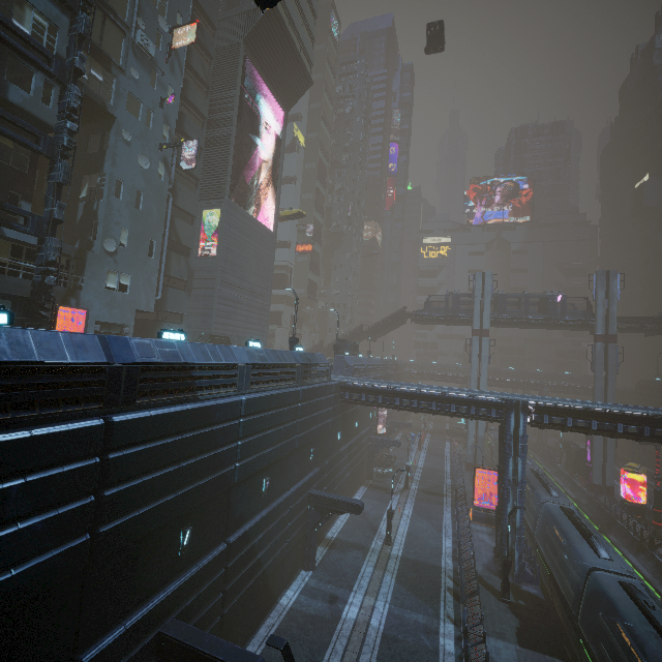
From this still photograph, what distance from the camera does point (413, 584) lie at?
20.9 m

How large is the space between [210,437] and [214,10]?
39591 millimetres

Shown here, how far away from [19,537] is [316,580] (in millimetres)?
18606

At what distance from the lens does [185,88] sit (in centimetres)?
2842

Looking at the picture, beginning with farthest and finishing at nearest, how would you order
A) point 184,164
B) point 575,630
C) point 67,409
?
point 184,164 → point 575,630 → point 67,409

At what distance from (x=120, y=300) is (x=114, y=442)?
54.4 ft

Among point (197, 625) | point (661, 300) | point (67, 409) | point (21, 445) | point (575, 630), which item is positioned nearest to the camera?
point (21, 445)

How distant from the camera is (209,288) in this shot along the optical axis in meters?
29.2

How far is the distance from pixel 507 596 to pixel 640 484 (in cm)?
3981

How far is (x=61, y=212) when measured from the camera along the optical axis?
16.7m

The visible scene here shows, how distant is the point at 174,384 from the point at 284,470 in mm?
10162

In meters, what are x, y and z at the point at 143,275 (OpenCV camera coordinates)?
(-13.46, -3.97, 23.73)

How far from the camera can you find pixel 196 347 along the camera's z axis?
12742 millimetres

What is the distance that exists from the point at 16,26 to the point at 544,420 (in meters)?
35.2

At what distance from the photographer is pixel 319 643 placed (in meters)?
16.1

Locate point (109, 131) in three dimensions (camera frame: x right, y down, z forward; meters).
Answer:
(-14.49, -13.00, 21.61)

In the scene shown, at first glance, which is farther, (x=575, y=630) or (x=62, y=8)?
(x=62, y=8)

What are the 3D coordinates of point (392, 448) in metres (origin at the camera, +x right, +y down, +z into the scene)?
(9.83, 18.74, 52.84)

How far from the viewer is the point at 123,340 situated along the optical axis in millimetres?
10008

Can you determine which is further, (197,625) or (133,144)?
(133,144)

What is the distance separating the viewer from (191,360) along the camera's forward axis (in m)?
12.1

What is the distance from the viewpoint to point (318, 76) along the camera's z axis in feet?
210
